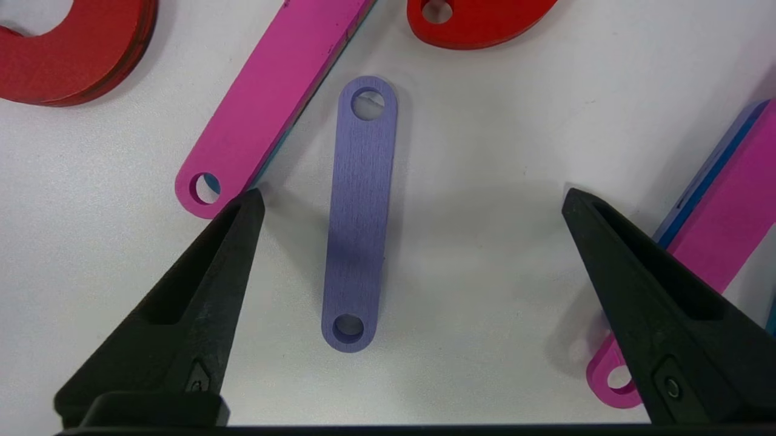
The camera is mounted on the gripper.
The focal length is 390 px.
<question>What's the end-to-end length of the purple strip at x=359, y=212 in centimetres?</question>
<answer>8.8 cm</answer>
<question>Please work out how wide the purple strip at x=359, y=212 is. Give it in centimetres.</question>
<answer>1.8 cm</answer>
<question>How far is the purple strip at x=359, y=212 from the pink strip at x=266, y=103 in centimetres?</question>
<answer>4.4 cm</answer>
